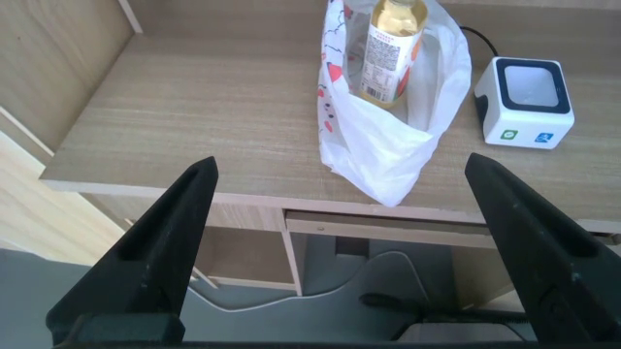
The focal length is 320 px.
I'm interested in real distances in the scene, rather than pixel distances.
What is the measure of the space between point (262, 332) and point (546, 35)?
0.962 metres

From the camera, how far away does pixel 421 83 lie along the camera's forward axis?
0.446 meters

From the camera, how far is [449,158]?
16.61 inches

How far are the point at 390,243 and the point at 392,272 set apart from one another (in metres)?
0.096

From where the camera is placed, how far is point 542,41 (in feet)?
1.821

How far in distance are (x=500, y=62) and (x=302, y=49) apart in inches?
11.64

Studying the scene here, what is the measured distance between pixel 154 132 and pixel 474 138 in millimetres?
439

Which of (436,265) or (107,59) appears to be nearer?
(107,59)

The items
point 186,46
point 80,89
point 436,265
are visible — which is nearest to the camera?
point 80,89

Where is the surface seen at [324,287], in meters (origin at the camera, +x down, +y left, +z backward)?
(0.322, -0.054, -0.993)

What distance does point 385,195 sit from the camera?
13.71 inches

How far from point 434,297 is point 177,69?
911 mm

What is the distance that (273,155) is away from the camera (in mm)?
421

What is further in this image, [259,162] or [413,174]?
[259,162]

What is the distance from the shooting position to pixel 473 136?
1.446ft

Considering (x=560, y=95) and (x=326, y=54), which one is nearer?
(x=326, y=54)

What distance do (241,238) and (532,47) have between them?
80.9 cm

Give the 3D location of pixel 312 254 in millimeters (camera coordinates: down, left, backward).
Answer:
(233, -20, -1045)

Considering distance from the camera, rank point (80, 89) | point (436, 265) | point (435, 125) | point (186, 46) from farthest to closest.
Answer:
point (436, 265), point (186, 46), point (80, 89), point (435, 125)

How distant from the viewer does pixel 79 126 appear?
1.494 ft

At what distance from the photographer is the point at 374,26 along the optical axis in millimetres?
380

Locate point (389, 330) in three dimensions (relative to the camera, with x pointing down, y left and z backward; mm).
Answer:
(426, -239, -932)

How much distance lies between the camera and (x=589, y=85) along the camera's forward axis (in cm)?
49.6
